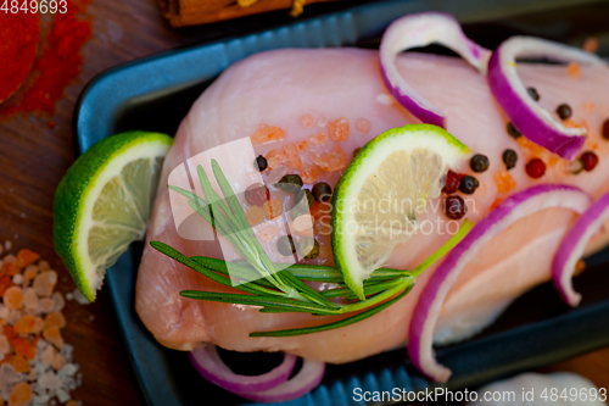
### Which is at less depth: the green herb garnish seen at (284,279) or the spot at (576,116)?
the green herb garnish seen at (284,279)

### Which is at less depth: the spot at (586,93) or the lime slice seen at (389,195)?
the lime slice seen at (389,195)

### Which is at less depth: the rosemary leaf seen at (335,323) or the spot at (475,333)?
the rosemary leaf seen at (335,323)

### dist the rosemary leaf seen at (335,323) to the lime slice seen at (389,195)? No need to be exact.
about 4 centimeters

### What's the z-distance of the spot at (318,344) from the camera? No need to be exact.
about 18 centimeters

